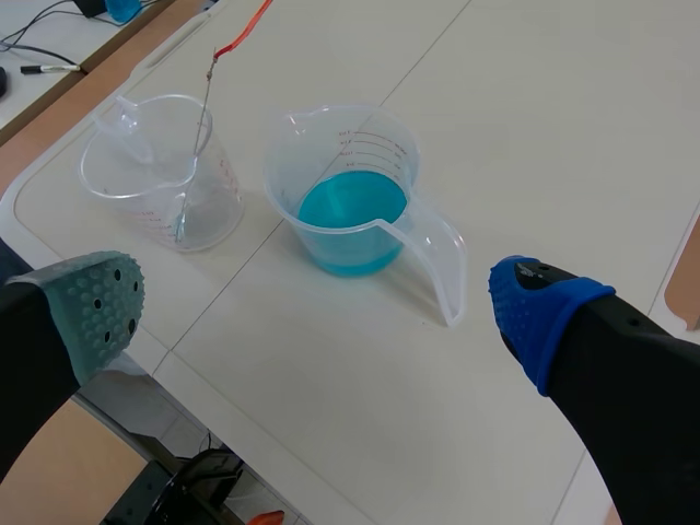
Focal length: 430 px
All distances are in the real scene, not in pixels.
The estimated distance from point [79, 190] to point [42, 121] is 56 cm.
Depth-wise, point [403, 25] exceeds point [277, 433] by 17 cm.
The picture puts point [306, 315] at a depth of 31 cm.
Along the camera's viewing axis, point [21, 32] is 93 cm out.
Point [182, 336] has a depth from the camera of 32 cm.
In camera coordinates, point [42, 121] has a depth of 80 cm.
